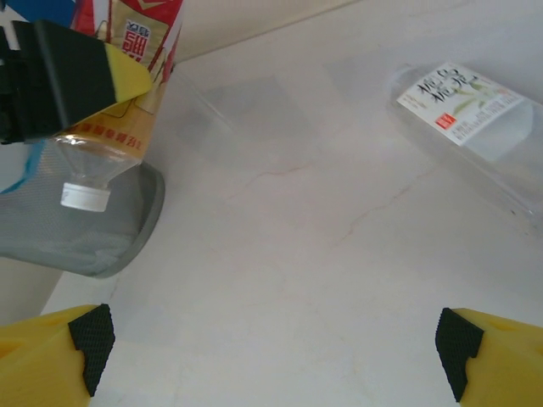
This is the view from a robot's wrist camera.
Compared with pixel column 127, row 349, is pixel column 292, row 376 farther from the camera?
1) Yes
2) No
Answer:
2
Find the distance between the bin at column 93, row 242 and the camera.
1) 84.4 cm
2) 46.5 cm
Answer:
2
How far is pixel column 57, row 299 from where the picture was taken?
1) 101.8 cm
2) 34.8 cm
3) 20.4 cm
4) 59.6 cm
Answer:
4
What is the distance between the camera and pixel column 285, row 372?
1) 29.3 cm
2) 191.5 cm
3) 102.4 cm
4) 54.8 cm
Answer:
1
